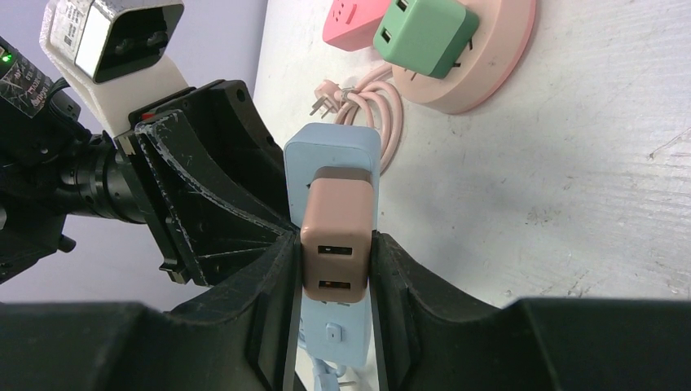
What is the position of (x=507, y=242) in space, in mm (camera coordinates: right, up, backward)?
(95, -27, -203)

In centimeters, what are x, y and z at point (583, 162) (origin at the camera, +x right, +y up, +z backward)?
(11.8, 1.6, -17.2)

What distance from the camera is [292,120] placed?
0.537 m

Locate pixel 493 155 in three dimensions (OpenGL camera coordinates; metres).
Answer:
(0.093, 0.024, -0.218)

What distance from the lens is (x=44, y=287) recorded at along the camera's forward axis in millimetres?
666

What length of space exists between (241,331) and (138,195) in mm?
149

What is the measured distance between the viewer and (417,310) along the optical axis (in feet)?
0.228

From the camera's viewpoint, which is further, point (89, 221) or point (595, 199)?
point (89, 221)

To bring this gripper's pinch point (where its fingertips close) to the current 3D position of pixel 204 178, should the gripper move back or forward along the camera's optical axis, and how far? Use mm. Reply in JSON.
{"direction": "forward", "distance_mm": 21}

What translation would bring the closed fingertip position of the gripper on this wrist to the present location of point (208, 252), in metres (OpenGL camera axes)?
(-0.071, -0.014, -0.044)

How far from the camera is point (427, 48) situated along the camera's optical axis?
0.653 ft

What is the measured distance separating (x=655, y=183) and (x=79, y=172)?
29.6 cm

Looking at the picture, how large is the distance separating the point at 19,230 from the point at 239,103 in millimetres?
157

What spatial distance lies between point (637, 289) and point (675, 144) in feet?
0.203

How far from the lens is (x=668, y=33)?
14.9 centimetres

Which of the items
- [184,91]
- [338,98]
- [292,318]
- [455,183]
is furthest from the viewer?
[338,98]

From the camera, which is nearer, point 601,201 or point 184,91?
point 601,201

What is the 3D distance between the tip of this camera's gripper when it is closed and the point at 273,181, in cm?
7.9

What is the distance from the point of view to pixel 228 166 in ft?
0.707

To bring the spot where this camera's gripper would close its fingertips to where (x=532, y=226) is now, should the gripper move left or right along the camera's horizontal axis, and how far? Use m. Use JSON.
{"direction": "right", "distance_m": 0.106}

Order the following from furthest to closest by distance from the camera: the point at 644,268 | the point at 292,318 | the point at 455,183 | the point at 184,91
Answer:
1. the point at 455,183
2. the point at 184,91
3. the point at 644,268
4. the point at 292,318

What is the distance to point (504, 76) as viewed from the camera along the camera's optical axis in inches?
8.21

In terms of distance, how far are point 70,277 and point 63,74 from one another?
70.1 cm

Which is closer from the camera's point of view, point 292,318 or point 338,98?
point 292,318

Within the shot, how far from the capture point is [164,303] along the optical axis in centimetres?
77.3

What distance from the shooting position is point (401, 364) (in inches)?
3.34

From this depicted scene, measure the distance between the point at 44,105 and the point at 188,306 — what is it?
0.608 feet
